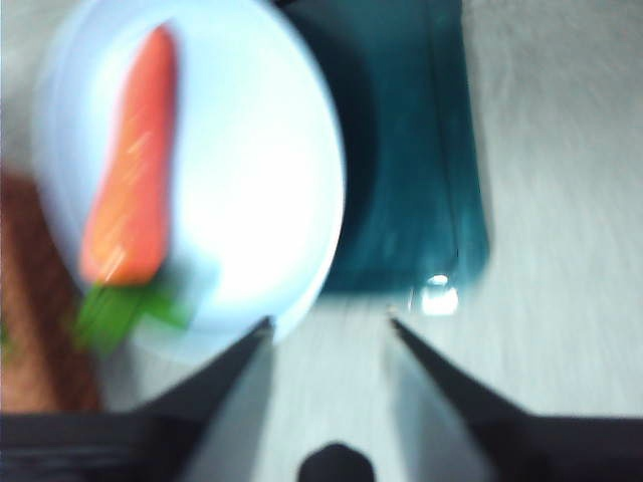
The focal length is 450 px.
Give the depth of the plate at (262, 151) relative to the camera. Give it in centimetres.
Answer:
It's roughly 24.1cm from the lens.
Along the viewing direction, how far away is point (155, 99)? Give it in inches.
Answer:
Somewhere near 9.4in.
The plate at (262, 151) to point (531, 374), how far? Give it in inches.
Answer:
It's about 6.9in.
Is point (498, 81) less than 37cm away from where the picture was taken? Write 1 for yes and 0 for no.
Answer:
1
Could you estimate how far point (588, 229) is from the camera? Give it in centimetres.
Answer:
Close to 19.4cm.
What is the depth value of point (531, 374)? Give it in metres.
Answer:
I'd estimate 0.219m.
